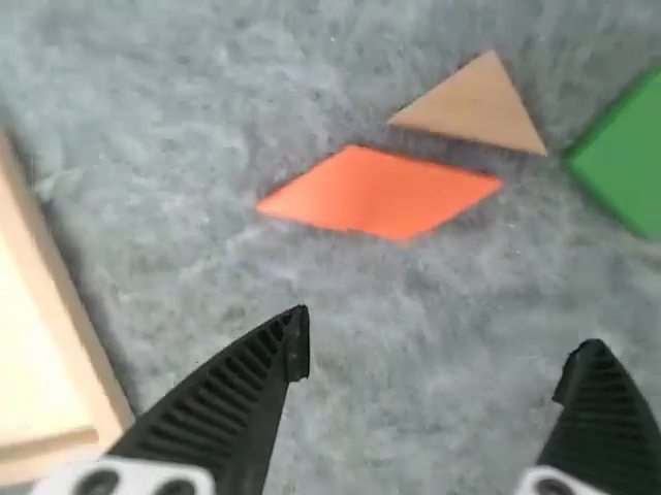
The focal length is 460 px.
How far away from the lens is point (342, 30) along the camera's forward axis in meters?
0.14

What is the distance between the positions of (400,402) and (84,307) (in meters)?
0.12

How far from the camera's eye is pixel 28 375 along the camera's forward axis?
17.8 centimetres

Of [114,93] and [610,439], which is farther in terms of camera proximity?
[114,93]

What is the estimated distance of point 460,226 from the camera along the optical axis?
6.16 inches

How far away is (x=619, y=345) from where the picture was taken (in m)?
0.17

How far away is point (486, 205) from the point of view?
0.506ft

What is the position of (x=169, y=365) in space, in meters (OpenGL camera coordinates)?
(-0.064, -0.044, -0.174)

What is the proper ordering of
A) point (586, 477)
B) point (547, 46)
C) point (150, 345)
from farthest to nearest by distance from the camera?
point (150, 345)
point (547, 46)
point (586, 477)

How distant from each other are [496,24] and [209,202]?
0.11 meters

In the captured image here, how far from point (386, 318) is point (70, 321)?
111 mm

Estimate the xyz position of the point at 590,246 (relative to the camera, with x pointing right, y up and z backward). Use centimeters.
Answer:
(8.4, 0.0, -15.7)

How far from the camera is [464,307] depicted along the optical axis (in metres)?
0.16

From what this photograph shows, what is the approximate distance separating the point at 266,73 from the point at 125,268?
83 millimetres

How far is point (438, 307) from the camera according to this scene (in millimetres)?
164

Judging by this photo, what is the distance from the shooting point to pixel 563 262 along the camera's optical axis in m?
0.16

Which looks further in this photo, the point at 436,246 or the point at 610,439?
the point at 436,246

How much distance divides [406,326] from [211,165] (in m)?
0.09

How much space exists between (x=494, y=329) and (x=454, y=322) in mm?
14

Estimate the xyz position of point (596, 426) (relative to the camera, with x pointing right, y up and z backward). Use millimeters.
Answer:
(48, -33, -87)

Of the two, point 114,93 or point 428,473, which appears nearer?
point 114,93

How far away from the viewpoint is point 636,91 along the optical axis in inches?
5.56

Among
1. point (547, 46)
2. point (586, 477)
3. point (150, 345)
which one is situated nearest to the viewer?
point (586, 477)
